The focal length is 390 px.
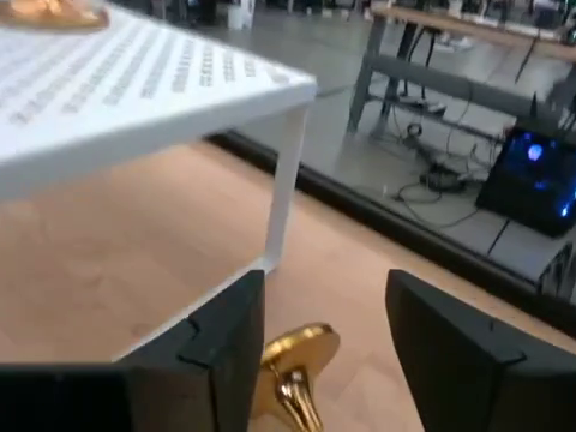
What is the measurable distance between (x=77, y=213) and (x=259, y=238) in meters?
0.142

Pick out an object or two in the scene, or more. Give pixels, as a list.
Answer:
- fallen gold candlestick (297, 359)

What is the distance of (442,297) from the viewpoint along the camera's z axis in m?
0.085

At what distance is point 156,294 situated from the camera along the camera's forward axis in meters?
0.245

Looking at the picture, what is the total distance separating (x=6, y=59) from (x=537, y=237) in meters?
2.346

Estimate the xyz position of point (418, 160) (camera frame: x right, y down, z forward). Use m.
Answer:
(0.867, -0.372, 2.591)

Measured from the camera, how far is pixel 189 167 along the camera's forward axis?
381 millimetres

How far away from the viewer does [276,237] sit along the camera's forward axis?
0.884 ft

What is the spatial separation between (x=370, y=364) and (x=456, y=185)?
90.76 inches

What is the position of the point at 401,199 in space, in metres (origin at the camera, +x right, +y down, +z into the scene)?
(0.617, -0.088, 2.120)

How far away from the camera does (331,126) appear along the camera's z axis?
284.8 cm

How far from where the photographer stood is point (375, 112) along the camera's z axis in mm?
3219

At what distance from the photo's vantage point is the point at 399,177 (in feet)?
7.701

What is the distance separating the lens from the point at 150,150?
0.136 m

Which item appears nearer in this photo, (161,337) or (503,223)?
(161,337)

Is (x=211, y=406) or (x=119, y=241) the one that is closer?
(x=211, y=406)

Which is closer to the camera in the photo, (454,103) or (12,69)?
(12,69)

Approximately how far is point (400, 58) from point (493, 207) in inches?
46.56
